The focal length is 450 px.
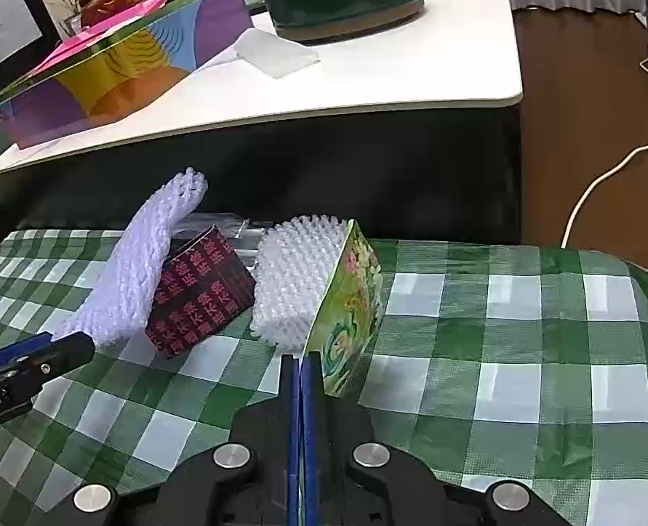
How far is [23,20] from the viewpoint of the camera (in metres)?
1.200

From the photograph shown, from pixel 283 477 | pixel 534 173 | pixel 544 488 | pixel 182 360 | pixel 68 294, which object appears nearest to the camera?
pixel 283 477

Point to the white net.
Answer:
(294, 279)

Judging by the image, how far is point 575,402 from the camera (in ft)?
0.580

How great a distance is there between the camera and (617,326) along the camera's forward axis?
0.644 ft

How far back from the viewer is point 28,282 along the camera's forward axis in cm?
39.4

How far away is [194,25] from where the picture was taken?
1.271ft

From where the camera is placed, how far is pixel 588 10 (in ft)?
4.885

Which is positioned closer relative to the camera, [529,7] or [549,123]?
[549,123]

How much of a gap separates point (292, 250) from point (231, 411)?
102mm

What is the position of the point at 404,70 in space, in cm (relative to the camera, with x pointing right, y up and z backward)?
(5.0, 11.6, -25.0)

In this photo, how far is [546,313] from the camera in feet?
0.715

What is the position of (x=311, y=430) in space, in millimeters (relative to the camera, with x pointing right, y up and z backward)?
(-2, -36, -92)

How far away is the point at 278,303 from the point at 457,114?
0.139 m

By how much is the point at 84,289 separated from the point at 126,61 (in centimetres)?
20.3

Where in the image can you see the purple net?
(147, 257)

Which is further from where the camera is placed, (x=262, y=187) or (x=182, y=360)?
(x=262, y=187)

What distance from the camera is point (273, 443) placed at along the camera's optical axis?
0.087 metres

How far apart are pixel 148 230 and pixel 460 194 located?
18.7 centimetres

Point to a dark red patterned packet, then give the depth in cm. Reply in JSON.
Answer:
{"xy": [200, 300], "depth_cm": 26.3}

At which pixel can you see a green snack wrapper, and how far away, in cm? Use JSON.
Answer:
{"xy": [345, 314], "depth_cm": 15.4}
